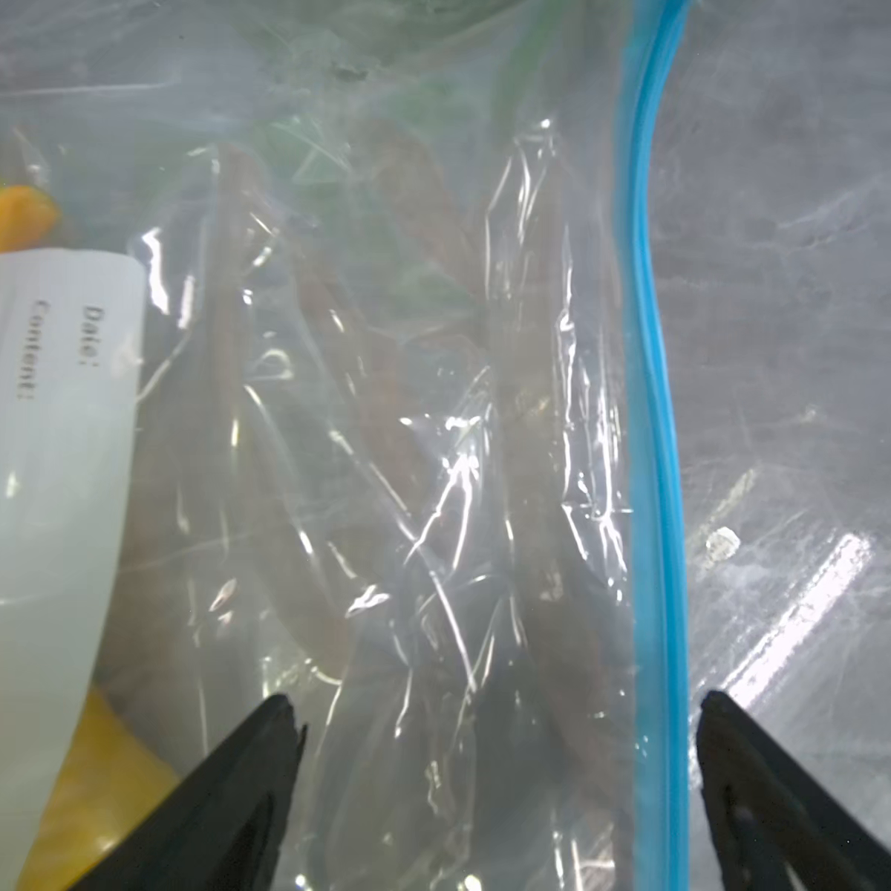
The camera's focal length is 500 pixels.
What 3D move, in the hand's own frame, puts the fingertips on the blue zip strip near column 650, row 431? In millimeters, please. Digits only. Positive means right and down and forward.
[42, -25, 65]
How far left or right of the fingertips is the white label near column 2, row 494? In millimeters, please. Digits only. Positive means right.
-105
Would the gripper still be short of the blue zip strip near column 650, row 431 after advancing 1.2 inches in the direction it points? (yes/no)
yes
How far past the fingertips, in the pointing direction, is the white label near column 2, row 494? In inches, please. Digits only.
1
